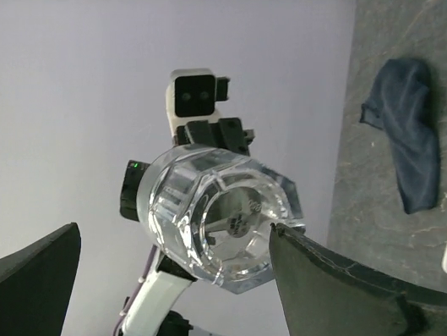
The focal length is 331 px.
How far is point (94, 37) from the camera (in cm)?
78.4
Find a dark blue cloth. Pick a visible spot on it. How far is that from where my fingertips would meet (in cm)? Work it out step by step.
Where the fingertips would meet: pixel (173, 232), depth ≈ 14.9 cm
Dark blue cloth: pixel (405, 130), depth ≈ 45.9 cm
Ahead = object depth - fingertip depth = 45.9 - 14.9 = 31.0 cm
Right of the fingertips ≈ 32.3 cm
Down from the fingertips ≈ -10.7 cm
Straight-line distance = sqrt(ahead^2 + right^2 + down^2) = sqrt(31.0^2 + 32.3^2 + (-10.7)^2) = 46.0 cm
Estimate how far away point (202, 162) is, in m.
0.18
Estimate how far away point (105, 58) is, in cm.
79.5
